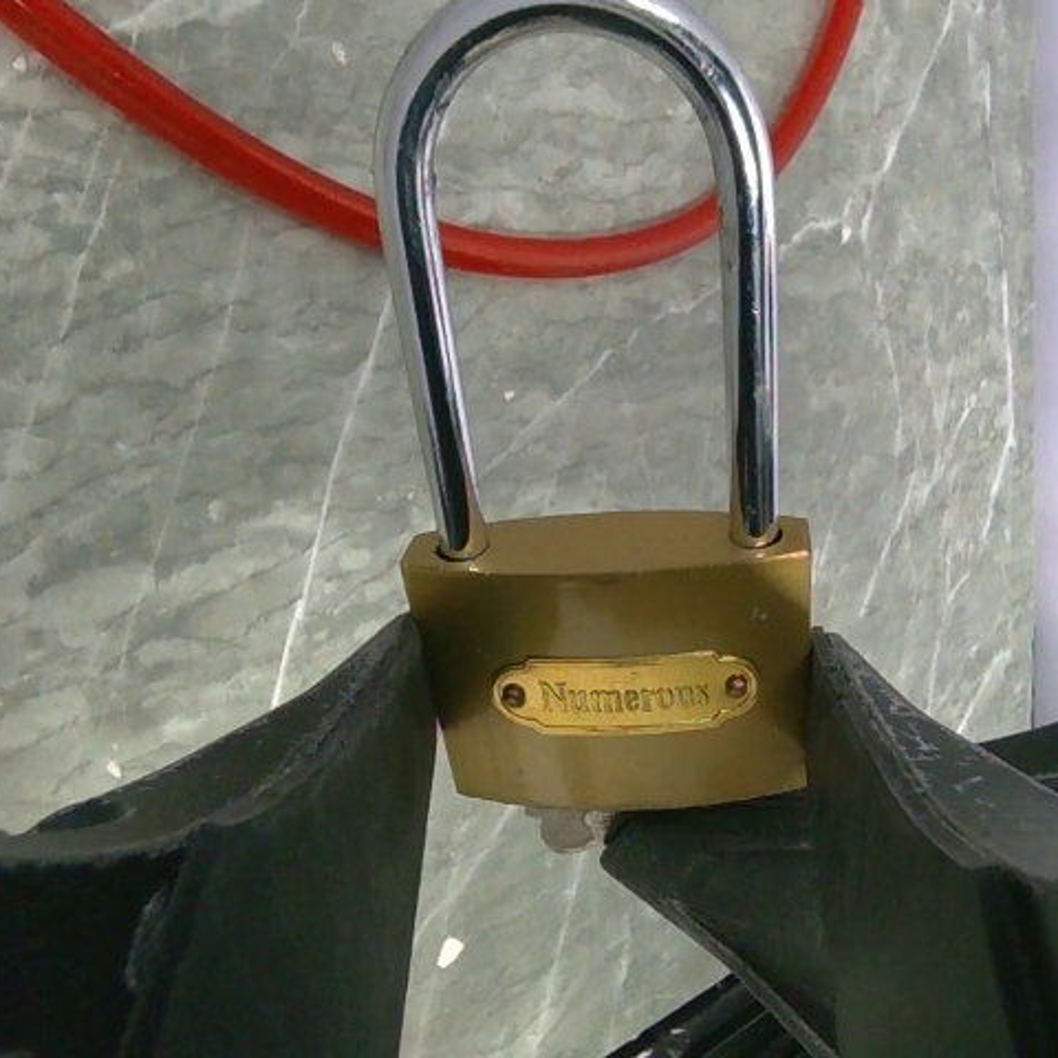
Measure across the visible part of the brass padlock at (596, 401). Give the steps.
True size ~ 4.9 cm
Endpoints: (416, 413), (775, 391)
Apparent size = sqrt((775 - 416)**2 + (413 - 391)**2) = 360 px
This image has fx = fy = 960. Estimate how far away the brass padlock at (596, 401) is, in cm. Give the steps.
Distance = focal length * true size / apparent size = 960 * 4.9 / 360 = 13.1 cm
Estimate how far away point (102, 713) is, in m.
0.23
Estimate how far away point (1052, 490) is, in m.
0.60
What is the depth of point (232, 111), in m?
0.24
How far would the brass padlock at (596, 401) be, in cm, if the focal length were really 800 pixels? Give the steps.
Distance = focal length * true size / apparent size = 800 * 4.9 / 360 = 10.9 cm
